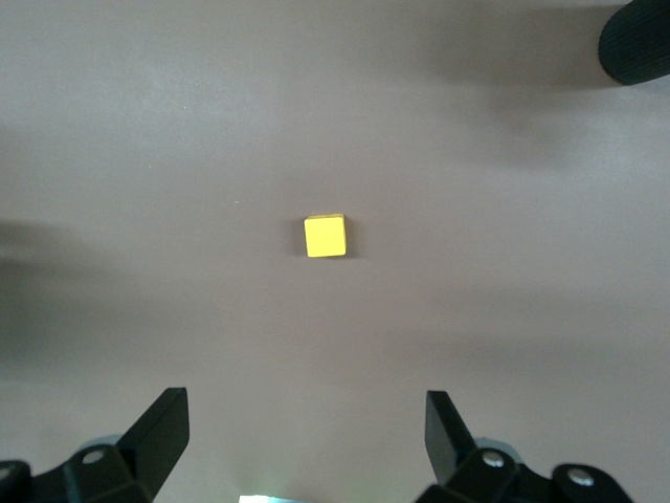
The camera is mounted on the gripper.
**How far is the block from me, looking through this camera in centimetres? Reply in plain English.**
52.6 centimeters, roughly.

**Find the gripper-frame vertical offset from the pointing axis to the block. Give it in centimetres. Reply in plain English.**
Shift 3.8 centimeters up to line up.

